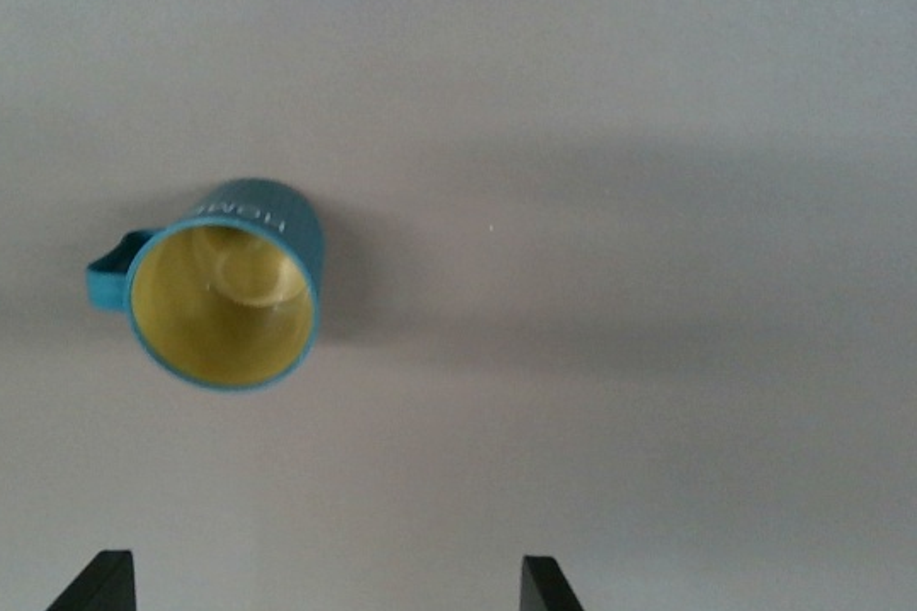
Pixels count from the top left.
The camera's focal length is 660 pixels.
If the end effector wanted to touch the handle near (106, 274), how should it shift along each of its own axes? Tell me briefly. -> Shift 10.8 cm left, 6.9 cm up and 13.8 cm forward.
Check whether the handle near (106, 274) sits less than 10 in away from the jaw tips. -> Yes.
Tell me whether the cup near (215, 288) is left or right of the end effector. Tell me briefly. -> The cup near (215, 288) is positioned to the gripper's left.
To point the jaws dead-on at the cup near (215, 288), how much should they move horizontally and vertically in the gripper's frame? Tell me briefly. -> Move 8.1 cm left and 5.8 cm up.
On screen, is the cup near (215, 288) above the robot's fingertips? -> Yes.
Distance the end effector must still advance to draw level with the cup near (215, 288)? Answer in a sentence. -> Measured along the approach axis, the fingertips are short of the cup near (215, 288) by 22.7 cm.
